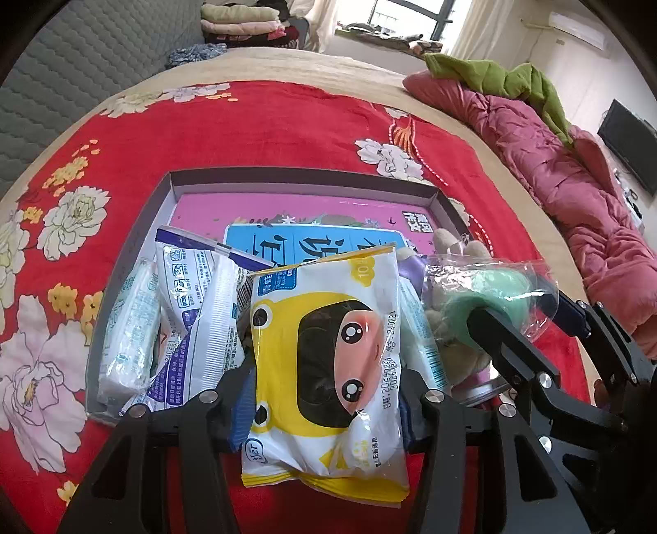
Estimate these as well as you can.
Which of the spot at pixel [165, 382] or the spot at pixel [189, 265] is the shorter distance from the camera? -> the spot at pixel [165, 382]
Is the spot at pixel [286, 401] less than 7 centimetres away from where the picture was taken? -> no
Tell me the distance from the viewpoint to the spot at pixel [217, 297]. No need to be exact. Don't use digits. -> eleven centimetres
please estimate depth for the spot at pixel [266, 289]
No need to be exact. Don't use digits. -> twelve centimetres
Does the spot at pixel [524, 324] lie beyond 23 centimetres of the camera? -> no
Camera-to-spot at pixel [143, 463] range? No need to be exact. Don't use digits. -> four centimetres
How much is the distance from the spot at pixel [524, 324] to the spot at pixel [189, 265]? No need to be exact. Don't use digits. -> eighteen centimetres
